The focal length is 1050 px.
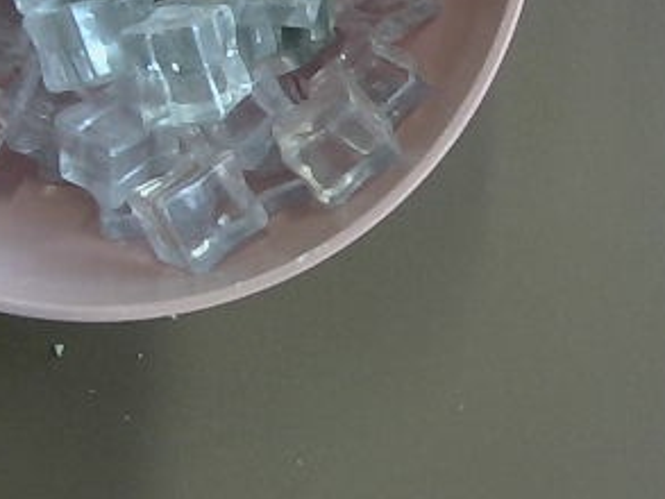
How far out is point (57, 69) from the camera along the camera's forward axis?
0.830 ft

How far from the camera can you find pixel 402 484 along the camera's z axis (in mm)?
347

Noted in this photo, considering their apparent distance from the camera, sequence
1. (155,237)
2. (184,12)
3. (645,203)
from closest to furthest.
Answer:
(184,12), (155,237), (645,203)

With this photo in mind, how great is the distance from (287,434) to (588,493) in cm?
10.0

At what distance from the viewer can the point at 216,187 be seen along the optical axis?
0.259 metres

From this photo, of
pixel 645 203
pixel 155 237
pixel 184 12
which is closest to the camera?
pixel 184 12

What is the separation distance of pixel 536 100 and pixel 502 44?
3.94 inches

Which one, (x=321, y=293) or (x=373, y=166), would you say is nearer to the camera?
(x=373, y=166)

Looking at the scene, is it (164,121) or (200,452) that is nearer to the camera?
(164,121)

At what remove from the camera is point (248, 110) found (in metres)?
0.259

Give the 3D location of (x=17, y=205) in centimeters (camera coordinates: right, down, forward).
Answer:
(-8.5, -1.2, 29.2)

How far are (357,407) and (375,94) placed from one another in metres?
0.120

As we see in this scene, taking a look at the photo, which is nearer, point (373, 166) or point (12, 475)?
point (373, 166)

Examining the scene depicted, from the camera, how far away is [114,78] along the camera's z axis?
0.250m

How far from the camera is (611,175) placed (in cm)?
33.0

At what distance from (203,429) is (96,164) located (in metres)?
0.119

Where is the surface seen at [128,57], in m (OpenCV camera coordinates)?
(-0.048, -0.045, 0.247)

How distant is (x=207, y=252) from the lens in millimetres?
259

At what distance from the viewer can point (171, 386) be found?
0.345 metres

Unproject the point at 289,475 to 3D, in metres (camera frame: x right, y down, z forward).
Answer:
(-0.013, 0.072, 0.348)

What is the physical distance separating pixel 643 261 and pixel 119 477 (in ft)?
0.596

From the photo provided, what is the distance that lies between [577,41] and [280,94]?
112 mm

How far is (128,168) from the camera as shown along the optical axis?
25.8 centimetres
